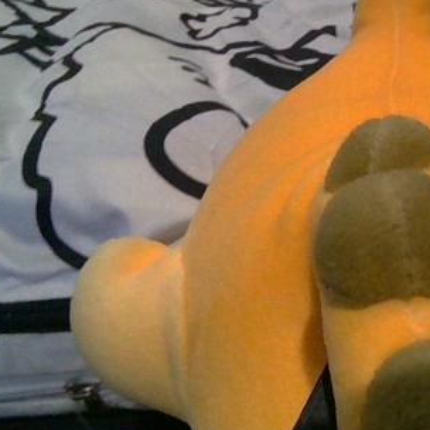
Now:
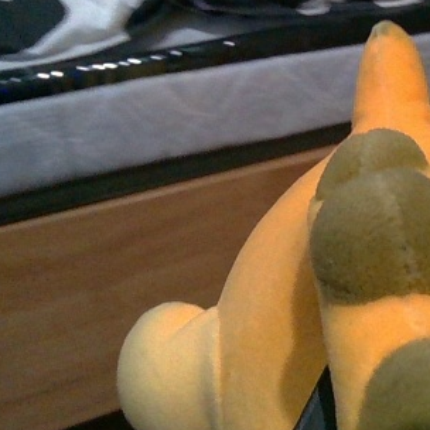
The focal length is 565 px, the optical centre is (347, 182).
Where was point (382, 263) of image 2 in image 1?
moved
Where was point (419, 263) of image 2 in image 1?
moved
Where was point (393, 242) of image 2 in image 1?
moved
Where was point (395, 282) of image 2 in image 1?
moved
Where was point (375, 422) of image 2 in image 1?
on the gripper
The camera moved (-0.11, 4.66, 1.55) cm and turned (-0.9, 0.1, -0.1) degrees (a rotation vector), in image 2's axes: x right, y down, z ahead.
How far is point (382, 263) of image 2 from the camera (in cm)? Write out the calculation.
Match in image 1: it moved, so can't triangulate
Estimated depth ~ 6.8 cm
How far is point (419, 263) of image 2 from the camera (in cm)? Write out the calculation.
Match in image 1: it moved, so can't triangulate
Estimated depth ~ 6.8 cm
